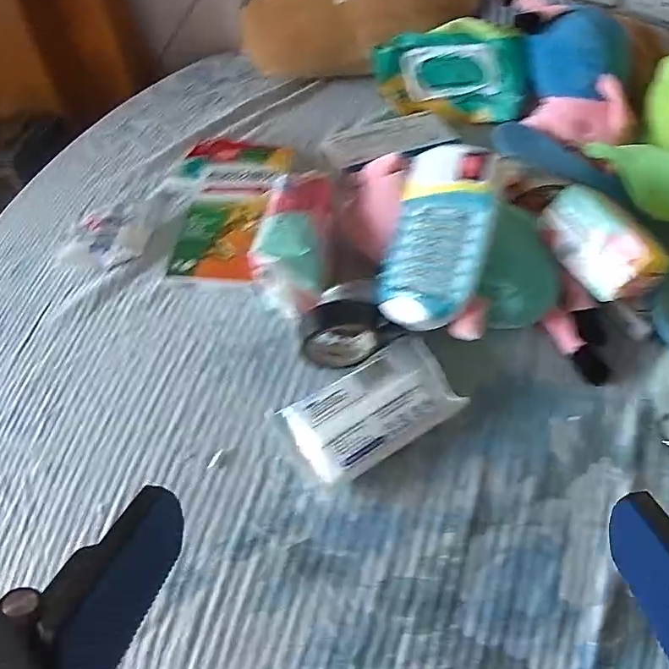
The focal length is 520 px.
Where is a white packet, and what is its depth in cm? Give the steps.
Location: (367, 419)
Endpoints: (299, 455), (441, 368)
Size in the image = sqrt((441 - 299)**2 + (455 - 368)**2) = 167 px
Physical size ~ 10.8 cm
Distance = focal length * physical size / size in the image = 520 * 10.8 / 167 = 33.6 cm
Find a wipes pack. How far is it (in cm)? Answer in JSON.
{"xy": [452, 68], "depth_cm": 46.9}
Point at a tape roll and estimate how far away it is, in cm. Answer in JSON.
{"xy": [342, 333], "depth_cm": 34.0}
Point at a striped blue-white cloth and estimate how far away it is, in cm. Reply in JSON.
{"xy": [190, 448], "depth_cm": 33.8}
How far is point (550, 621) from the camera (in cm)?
26.9
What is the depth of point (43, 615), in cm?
6.0
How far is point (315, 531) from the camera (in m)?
0.306
